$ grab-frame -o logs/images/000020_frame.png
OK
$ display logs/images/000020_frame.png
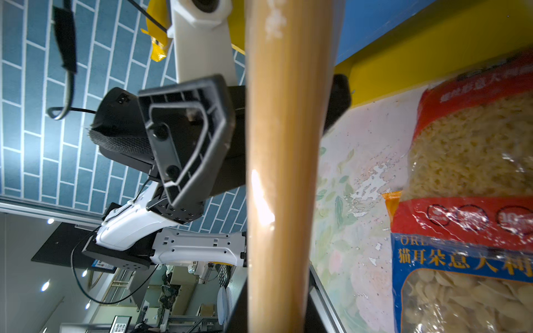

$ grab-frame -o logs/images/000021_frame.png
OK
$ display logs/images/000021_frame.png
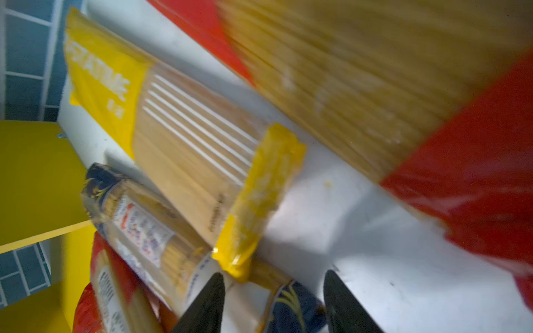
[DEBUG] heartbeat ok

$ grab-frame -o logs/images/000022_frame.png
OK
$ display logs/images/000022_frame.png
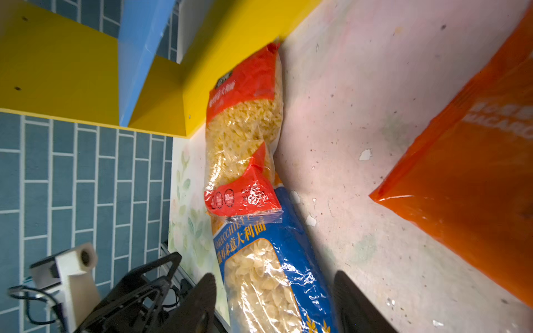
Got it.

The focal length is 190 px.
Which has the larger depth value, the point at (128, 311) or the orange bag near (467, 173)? the point at (128, 311)
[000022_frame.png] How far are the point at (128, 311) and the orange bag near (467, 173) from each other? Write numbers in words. three hundred twenty-two millimetres
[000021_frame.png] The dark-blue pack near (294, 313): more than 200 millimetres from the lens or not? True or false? false
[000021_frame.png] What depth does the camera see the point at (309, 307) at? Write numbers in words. ninety-seven millimetres
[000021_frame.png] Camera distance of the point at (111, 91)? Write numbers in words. one hundred forty-three millimetres
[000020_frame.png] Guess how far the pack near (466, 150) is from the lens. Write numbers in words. two hundred six millimetres
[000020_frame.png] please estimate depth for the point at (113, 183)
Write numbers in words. six hundred nineteen millimetres
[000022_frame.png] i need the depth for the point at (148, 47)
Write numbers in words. two hundred thirty-eight millimetres
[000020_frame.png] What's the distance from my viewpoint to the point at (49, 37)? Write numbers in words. four hundred fifty-two millimetres
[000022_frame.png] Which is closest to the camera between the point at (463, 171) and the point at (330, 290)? the point at (463, 171)
